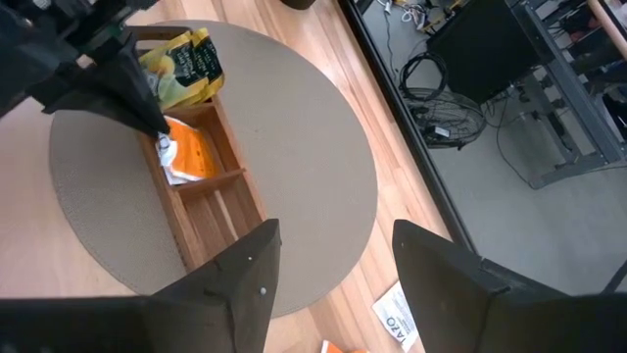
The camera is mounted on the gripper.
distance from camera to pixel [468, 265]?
approx. 2.8 in
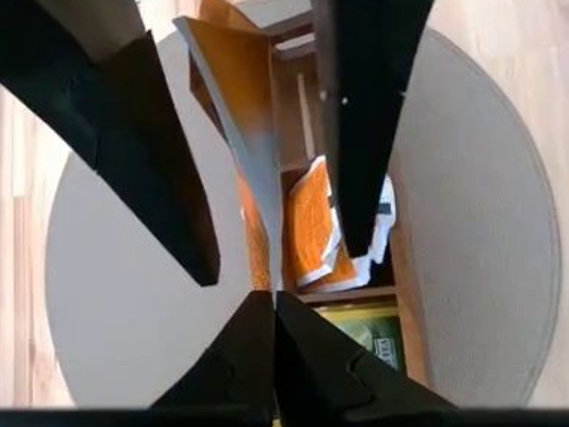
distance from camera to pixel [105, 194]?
approx. 15.4 in
